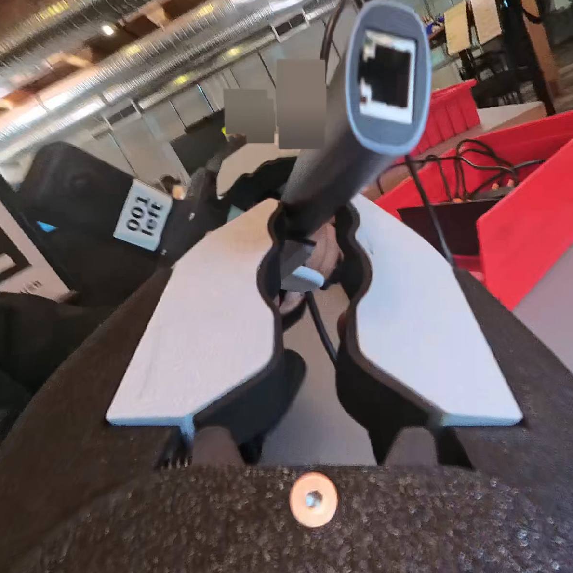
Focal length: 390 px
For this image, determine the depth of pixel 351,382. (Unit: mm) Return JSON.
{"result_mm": 75}
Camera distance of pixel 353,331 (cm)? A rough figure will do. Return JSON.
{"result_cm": 8}
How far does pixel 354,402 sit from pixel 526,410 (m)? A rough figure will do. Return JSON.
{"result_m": 0.03}
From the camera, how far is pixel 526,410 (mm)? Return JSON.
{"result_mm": 65}
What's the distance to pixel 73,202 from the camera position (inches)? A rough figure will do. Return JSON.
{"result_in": 9}
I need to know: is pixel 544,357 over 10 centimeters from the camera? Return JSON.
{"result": false}
